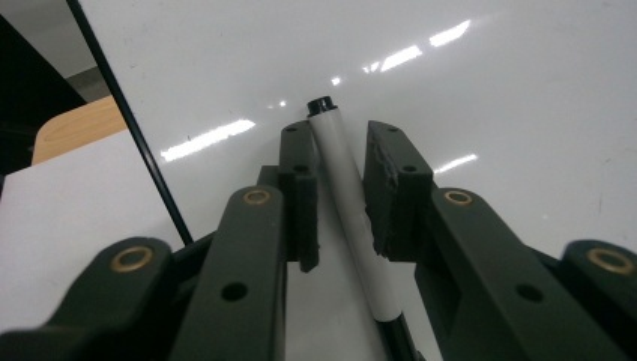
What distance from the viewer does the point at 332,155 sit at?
0.322 feet

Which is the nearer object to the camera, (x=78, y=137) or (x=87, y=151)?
(x=87, y=151)

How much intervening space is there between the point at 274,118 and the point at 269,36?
0.083 feet

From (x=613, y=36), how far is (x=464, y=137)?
0.067 meters

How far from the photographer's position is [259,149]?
0.346 feet

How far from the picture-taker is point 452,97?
4.41 inches

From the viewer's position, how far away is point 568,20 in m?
0.115

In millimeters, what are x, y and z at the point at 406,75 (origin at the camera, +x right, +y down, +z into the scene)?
(29, -35, 109)

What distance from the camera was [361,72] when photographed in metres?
0.107

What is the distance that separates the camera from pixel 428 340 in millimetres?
112

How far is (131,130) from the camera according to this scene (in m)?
0.100

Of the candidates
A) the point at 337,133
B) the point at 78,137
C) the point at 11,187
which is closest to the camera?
the point at 337,133

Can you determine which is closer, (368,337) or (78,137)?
(368,337)

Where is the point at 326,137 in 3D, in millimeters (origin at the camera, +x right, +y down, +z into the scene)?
(2, -13, 97)

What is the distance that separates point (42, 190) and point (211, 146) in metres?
0.274

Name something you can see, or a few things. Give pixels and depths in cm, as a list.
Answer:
- white marker [346,203]: 9.9 cm

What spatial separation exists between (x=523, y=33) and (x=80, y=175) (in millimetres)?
333

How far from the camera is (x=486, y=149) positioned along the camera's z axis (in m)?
0.116
